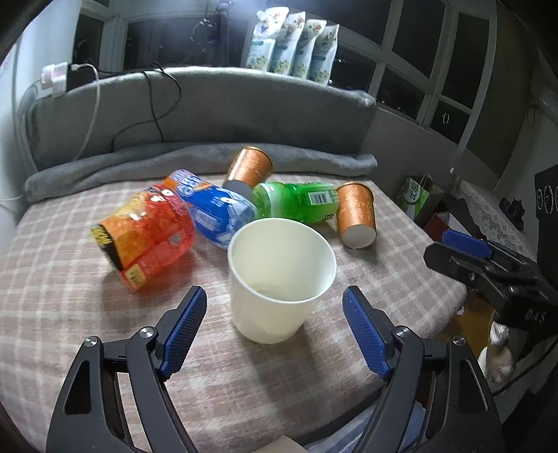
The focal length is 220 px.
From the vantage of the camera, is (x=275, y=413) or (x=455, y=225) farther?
(x=455, y=225)

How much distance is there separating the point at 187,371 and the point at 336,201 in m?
0.27

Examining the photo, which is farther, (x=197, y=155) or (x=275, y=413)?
(x=197, y=155)

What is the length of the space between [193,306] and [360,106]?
1.663ft

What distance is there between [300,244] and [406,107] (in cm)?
177.7

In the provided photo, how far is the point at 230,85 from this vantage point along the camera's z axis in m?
0.30

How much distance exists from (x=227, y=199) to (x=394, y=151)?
1.814 feet

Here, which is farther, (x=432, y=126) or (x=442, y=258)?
(x=432, y=126)

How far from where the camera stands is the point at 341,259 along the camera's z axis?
268 millimetres

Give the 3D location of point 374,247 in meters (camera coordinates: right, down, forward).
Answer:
(0.148, 0.024, 0.297)

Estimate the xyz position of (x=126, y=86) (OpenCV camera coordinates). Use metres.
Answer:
(-0.246, -0.242, 0.229)

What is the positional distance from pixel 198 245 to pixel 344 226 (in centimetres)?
18.4

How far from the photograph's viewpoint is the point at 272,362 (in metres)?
0.16

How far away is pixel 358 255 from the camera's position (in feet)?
0.91

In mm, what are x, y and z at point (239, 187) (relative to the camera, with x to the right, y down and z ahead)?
(-47, -59, 280)

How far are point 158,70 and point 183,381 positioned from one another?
1.396 feet

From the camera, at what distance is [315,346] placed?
6.98 inches

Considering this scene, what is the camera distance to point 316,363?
0.16m

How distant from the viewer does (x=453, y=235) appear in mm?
154

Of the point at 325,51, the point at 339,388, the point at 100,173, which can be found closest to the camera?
the point at 339,388

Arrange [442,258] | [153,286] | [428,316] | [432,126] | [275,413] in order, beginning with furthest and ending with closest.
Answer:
1. [432,126]
2. [428,316]
3. [153,286]
4. [275,413]
5. [442,258]

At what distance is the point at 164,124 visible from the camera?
0.31m

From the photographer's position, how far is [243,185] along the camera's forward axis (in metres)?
0.28
